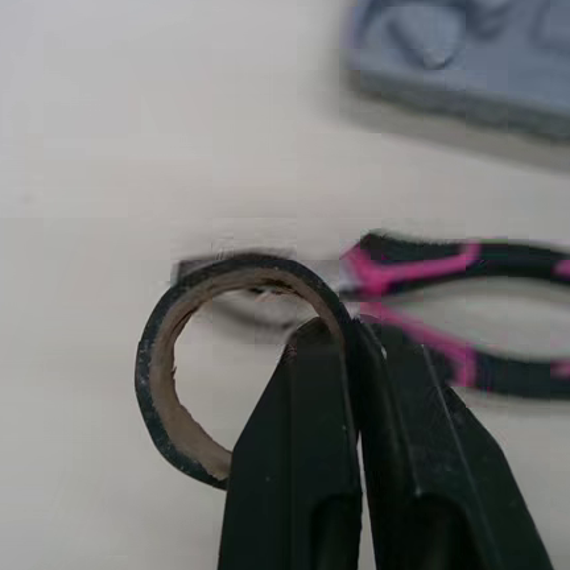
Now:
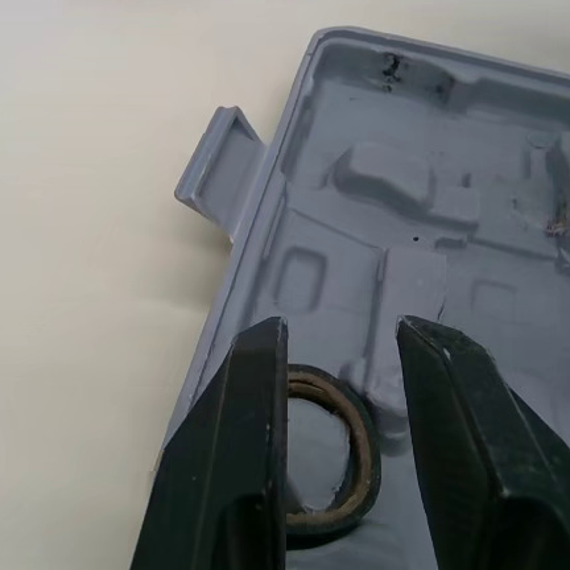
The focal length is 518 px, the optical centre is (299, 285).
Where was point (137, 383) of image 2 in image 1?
[292, 37]
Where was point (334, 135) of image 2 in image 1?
out of view
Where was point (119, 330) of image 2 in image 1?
[272, 7]
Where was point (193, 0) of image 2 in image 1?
out of view
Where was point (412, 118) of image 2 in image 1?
out of view
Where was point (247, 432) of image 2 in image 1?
on the gripper
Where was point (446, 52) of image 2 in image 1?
out of view
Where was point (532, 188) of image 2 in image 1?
out of view
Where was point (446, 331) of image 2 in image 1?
on the gripper
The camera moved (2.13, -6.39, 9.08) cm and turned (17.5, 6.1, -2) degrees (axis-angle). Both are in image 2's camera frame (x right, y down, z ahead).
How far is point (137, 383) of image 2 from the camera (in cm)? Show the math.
In image 1: (292, 37)
Lens distortion: small
With the camera's turn undone = (292, 37) rotated by (-17.5, -6.1, 2) degrees = (245, 210)
Disparity in y = 210 − 383 = -173 px
Pixels from centre = 210 − 285 = -75 px
Depth = (focal length × move down − pixels from centre × move ahead) / disparity = (518 × (-6.39) − (-75) × 9.08) / (-173) = (-3310.02 − (-681)) / (-173) = -2629.02 / (-173) = 15.2 cm
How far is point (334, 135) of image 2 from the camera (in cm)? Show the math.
In image 1: out of view, so can't triangulate
Estimated depth ≈ 20.0 cm
